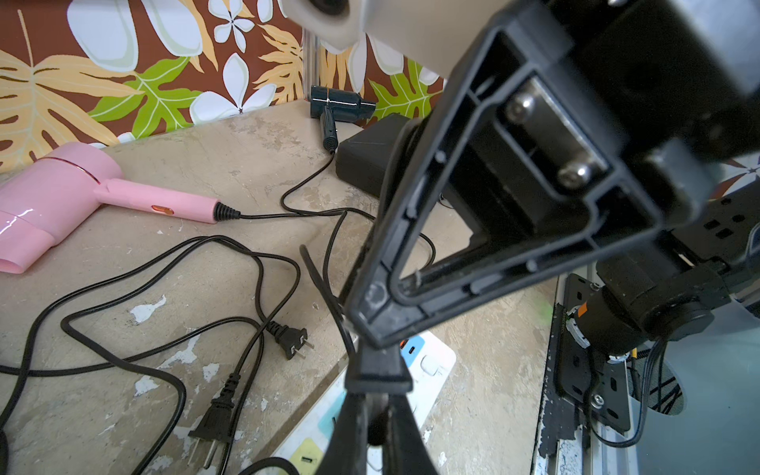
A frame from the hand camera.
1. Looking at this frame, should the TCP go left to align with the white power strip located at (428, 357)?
No.
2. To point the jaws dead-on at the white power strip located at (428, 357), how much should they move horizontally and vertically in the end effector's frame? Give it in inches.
You'd move 2.0in to the right and 5.2in down.
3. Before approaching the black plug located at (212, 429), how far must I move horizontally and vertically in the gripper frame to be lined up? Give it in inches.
It's 5.0in to the left and 5.1in down.
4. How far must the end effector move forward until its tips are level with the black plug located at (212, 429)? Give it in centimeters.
5.5cm more.
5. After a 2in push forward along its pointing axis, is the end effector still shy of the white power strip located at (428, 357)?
Yes.
